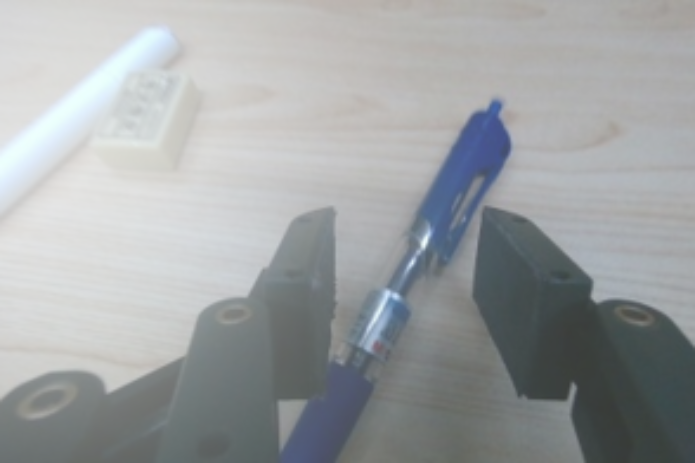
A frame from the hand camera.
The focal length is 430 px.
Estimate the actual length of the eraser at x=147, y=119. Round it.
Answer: 4 centimetres
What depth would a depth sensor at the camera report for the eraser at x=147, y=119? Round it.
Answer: 13 centimetres
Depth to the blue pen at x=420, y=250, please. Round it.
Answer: 11 centimetres
